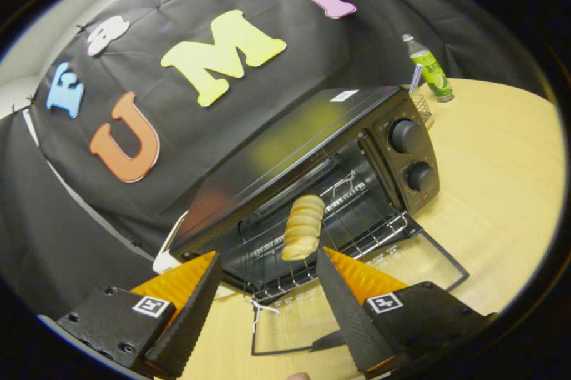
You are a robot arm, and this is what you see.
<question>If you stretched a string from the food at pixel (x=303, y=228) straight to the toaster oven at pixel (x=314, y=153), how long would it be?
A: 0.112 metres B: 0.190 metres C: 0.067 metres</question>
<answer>A: 0.112 metres</answer>
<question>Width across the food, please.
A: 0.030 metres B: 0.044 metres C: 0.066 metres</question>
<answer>B: 0.044 metres</answer>
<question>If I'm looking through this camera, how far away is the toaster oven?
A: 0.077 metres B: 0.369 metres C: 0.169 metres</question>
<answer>C: 0.169 metres</answer>
